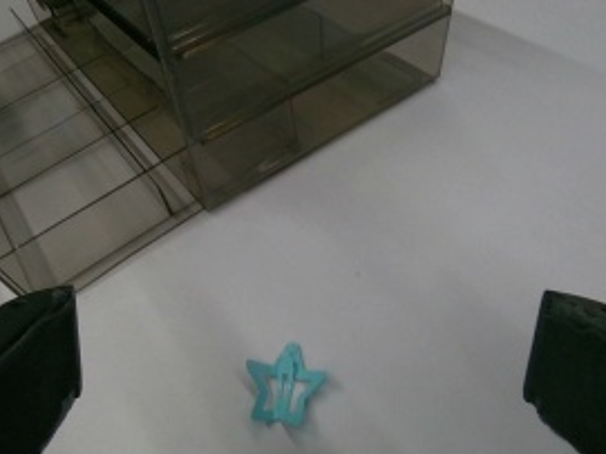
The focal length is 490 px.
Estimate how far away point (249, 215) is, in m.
0.200
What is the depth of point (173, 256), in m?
0.194
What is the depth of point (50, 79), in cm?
28.8
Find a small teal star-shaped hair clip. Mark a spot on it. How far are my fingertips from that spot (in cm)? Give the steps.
Where the fingertips would meet: pixel (290, 296), depth ≈ 11.2 cm
Small teal star-shaped hair clip: pixel (287, 372), depth ≈ 15.4 cm
Forward = object depth - fingertip depth = 15.4 - 11.2 = 4.2 cm
Right of the fingertips ≈ 0.2 cm
Down from the fingertips ≈ 2.6 cm
Distance = sqrt(forward^2 + right^2 + down^2) = sqrt(4.2^2 + 0.2^2 + 2.6^2) = 4.9 cm
